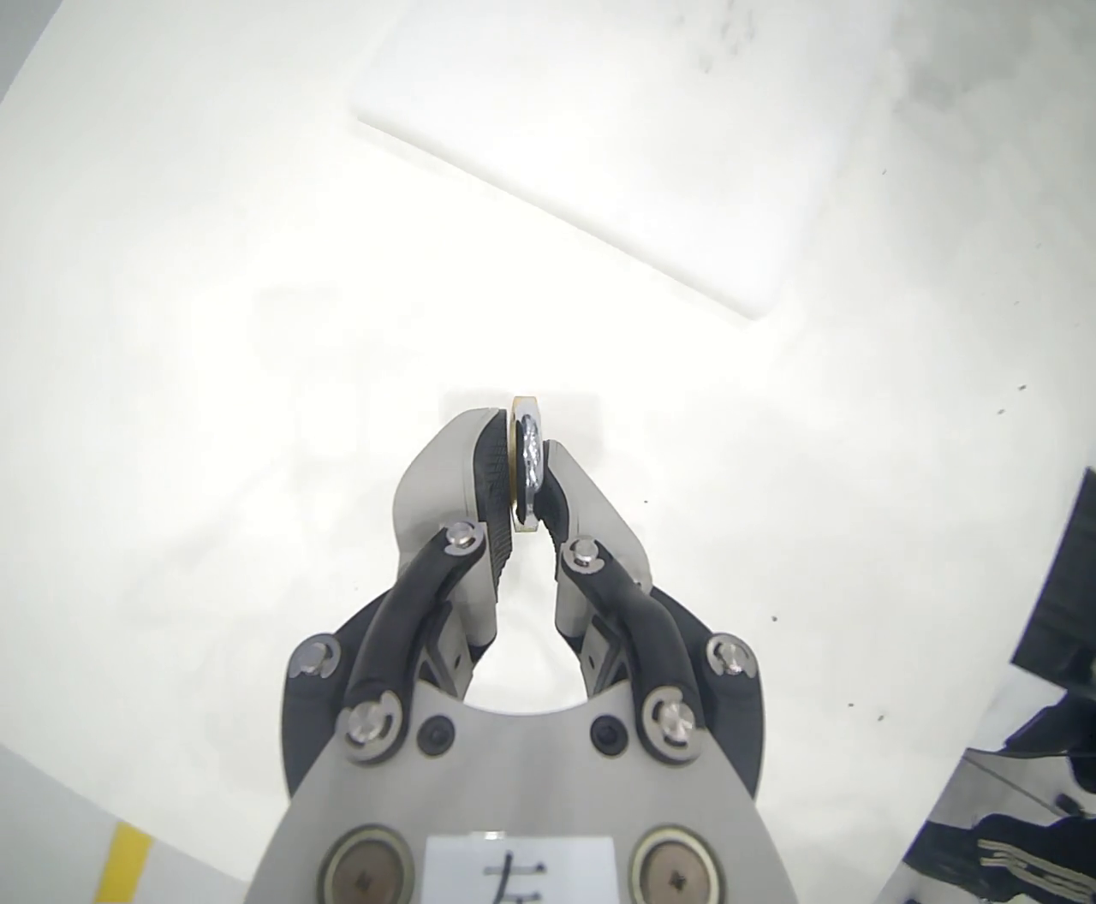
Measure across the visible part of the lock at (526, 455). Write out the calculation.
True size ≈ 3.6 cm
Endpoints: (526, 396), (526, 532)
Apparent size = 532 - 396 = 136 px
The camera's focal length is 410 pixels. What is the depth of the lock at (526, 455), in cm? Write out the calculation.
Depth = focal length · true size / apparent size = 410 · 3.6 / 136 = 10.9 cm
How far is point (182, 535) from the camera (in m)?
0.17
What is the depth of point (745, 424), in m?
0.18
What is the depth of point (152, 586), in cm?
16.9
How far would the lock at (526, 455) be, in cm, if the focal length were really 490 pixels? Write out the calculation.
Depth = focal length · true size / apparent size = 490 · 3.6 / 136 = 13.0 cm
